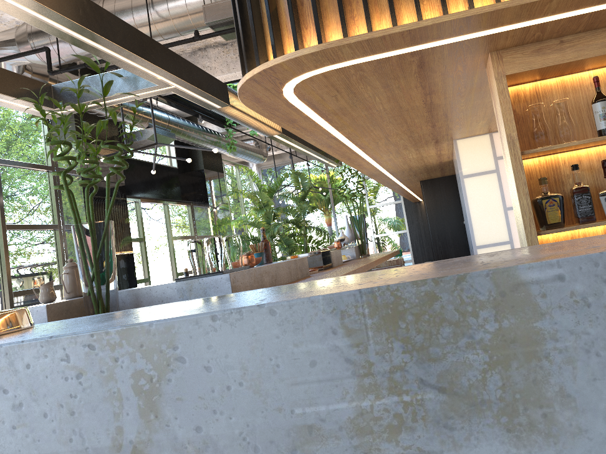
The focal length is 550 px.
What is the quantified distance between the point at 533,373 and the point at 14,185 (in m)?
7.83

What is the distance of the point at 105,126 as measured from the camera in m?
2.95

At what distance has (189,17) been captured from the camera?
5.21 metres

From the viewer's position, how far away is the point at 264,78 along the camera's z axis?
243 cm

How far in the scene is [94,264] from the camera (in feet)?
9.46

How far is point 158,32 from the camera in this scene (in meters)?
5.37

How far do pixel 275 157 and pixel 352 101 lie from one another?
504 inches

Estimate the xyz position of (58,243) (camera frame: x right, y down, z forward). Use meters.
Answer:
(-3.31, 0.20, 7.92)

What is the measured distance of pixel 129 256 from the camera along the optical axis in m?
8.76

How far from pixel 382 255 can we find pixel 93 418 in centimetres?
562

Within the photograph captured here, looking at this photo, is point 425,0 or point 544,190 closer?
point 425,0

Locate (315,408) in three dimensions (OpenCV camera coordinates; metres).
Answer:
(0.02, 0.21, 0.64)

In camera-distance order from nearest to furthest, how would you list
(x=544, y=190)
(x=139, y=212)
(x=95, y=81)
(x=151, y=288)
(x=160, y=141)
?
(x=544, y=190) → (x=151, y=288) → (x=95, y=81) → (x=160, y=141) → (x=139, y=212)

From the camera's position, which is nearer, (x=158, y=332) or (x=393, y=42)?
(x=158, y=332)

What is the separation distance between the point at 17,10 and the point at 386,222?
1332cm

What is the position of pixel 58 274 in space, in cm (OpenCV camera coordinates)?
(-328, 62, 788)

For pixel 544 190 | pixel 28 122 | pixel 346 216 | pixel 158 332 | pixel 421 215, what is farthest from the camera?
pixel 421 215

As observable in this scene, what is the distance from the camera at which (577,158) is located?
260 cm

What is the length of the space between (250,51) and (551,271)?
2.15 meters

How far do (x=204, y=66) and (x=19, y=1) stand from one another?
6.38 m

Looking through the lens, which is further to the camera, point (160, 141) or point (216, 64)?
point (160, 141)

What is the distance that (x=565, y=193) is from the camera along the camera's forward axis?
103 inches

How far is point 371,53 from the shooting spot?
229cm
